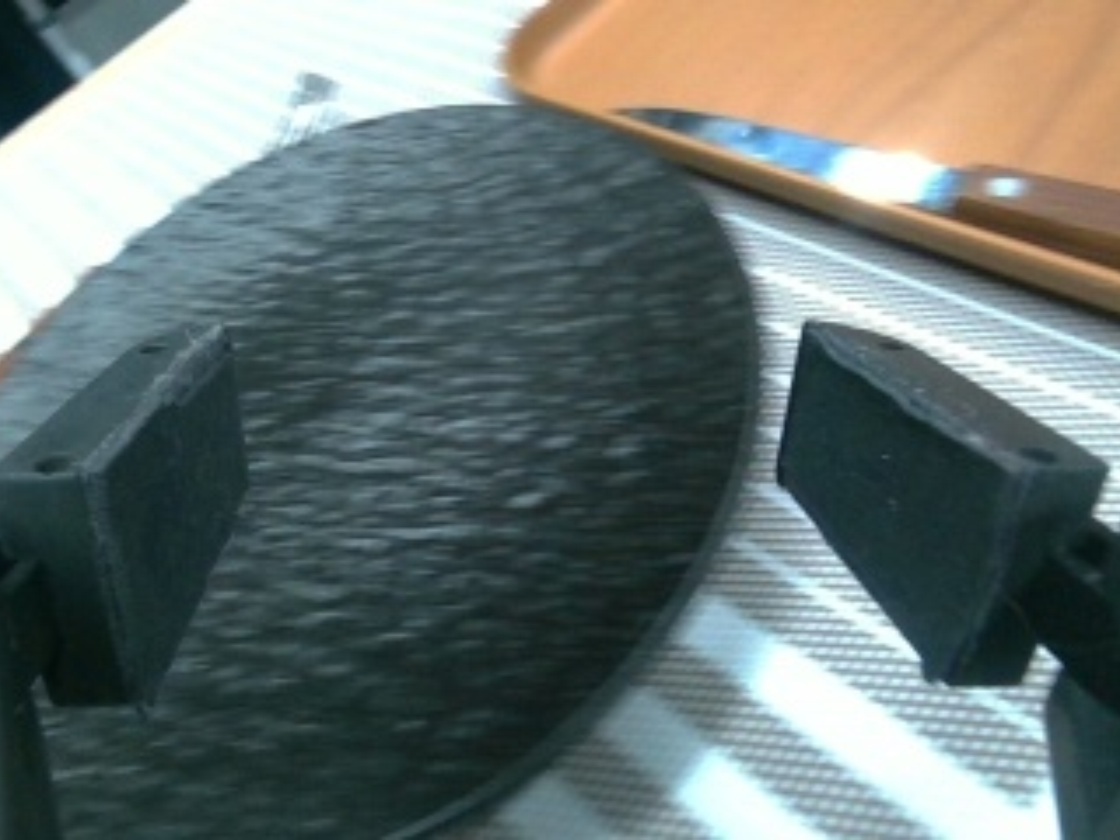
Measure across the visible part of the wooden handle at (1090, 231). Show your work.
True span: about 1.4 cm
Edges: (1082, 258), (1103, 191)
Span in the image = sqrt((1103 - 1082)^2 + (258 - 191)^2) = 70 px
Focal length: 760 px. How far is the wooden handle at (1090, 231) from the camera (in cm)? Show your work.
Depth = focal length * true span / span in the image = 760 * 1.4 / 70 = 15.2 cm
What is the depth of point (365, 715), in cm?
14.0
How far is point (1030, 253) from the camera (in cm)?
15.5
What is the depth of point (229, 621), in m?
0.166
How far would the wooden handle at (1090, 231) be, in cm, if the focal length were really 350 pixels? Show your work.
Depth = focal length * true span / span in the image = 350 * 1.4 / 70 = 7.0 cm
